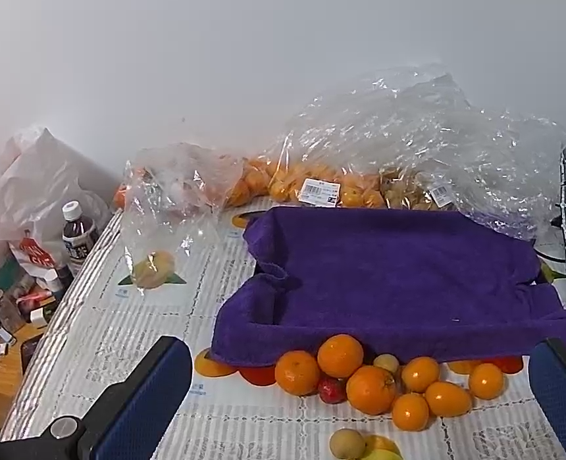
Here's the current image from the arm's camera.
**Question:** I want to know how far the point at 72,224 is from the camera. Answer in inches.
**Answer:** 22.6in

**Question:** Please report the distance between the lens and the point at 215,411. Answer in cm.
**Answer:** 33.6cm

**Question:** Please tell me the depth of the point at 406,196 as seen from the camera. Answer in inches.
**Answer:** 22.0in

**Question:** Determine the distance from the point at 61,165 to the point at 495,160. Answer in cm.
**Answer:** 67.0cm

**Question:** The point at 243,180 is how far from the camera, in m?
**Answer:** 0.618m

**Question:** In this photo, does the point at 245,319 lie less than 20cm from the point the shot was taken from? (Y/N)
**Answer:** N

